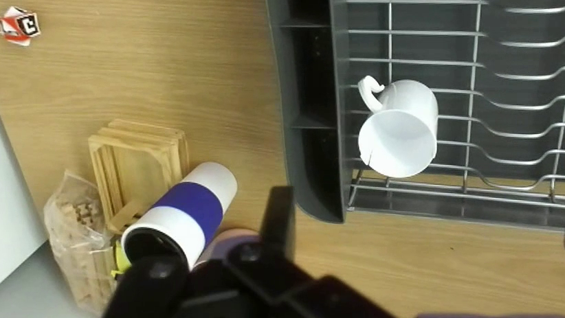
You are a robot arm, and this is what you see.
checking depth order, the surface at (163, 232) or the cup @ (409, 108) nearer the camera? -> the cup @ (409, 108)
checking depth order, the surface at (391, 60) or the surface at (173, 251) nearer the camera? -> the surface at (391, 60)
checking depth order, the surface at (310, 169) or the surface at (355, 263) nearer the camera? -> the surface at (310, 169)
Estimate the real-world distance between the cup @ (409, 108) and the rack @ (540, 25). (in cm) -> about 15.8 centimeters
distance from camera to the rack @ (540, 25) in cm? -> about 45.9 centimeters
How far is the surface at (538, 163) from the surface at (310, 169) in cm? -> about 25.1 centimeters
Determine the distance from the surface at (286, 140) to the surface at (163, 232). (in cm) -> about 20.5 centimeters
